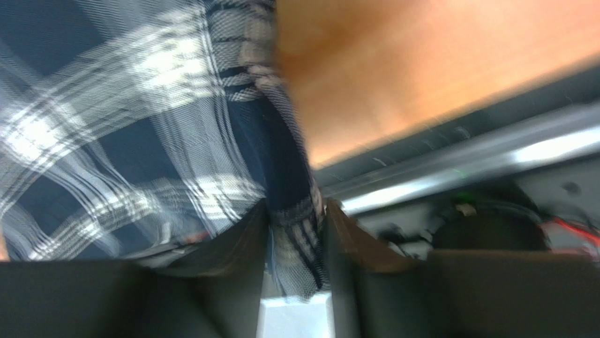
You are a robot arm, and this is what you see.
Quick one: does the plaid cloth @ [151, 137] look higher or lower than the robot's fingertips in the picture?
higher
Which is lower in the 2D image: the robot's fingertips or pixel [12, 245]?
pixel [12, 245]
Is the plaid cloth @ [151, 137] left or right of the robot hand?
left
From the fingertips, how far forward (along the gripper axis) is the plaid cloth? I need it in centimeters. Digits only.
6.6
